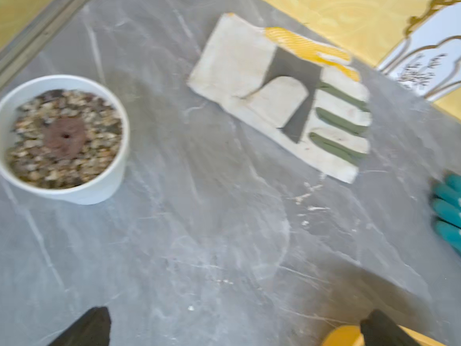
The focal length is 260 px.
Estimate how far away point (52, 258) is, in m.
0.247
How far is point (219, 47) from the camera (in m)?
0.353
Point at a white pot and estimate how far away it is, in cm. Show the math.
Location: (111, 178)
Edge pixels: (46, 197), (70, 75)
Size in pixels = √((70 − 46)² + (197 − 75)²) = 124 px
Actual size ≈ 9.6 cm
Distance from the camera = focal length × actual size ÷ size in pixels = 260 × 9.6 ÷ 124 = 20.1 cm
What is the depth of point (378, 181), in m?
0.370
